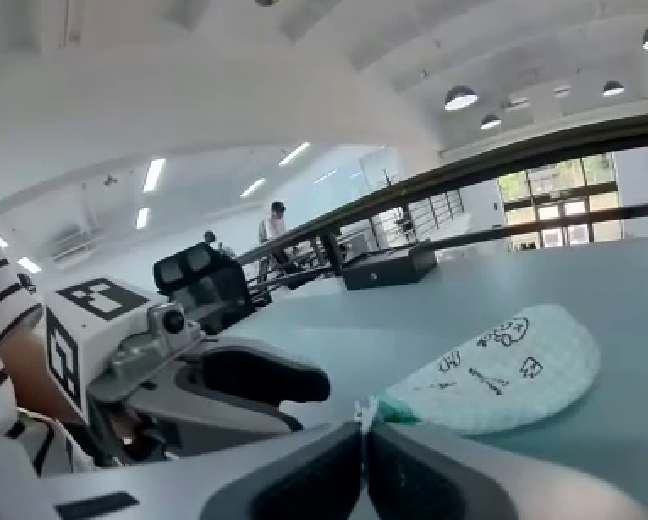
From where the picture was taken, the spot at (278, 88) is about 3.49 m away.
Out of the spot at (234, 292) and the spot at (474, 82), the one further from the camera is the spot at (474, 82).
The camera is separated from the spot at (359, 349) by 0.42 m.
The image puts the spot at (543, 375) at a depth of 0.15 m.
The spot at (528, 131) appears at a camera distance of 4.80 m.
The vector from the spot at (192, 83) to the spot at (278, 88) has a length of 1.22 m.
